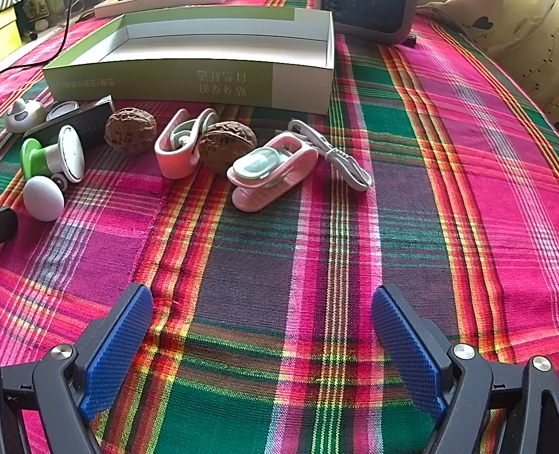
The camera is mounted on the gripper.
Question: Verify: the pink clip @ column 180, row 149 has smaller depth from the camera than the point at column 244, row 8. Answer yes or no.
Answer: yes

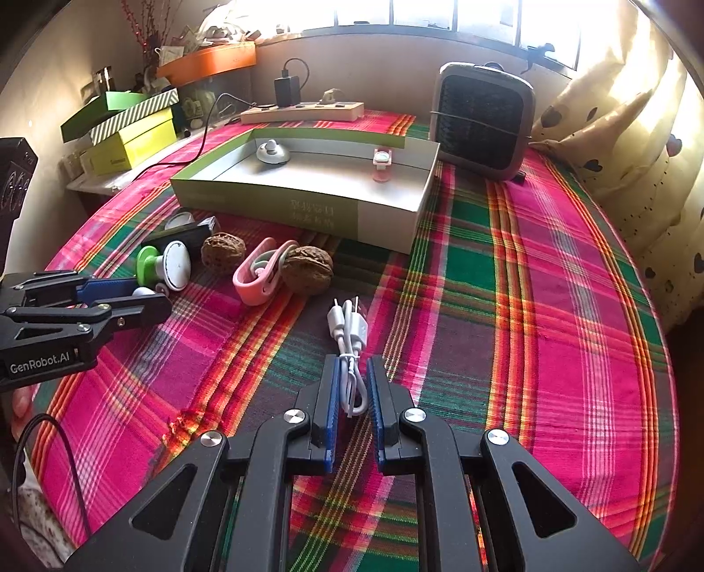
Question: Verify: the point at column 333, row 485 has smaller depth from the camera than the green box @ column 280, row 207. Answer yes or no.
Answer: yes

